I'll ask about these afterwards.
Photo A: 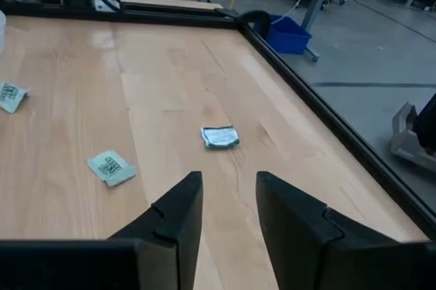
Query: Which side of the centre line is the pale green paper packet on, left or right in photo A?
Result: left
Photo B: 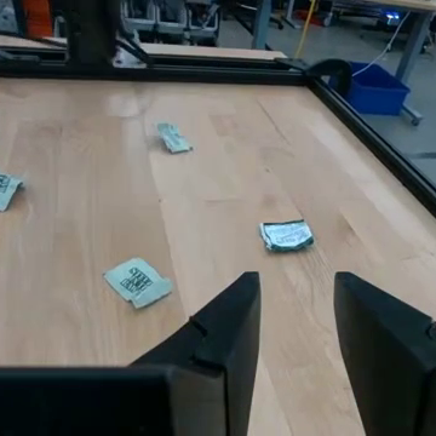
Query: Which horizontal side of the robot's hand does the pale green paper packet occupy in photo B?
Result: left
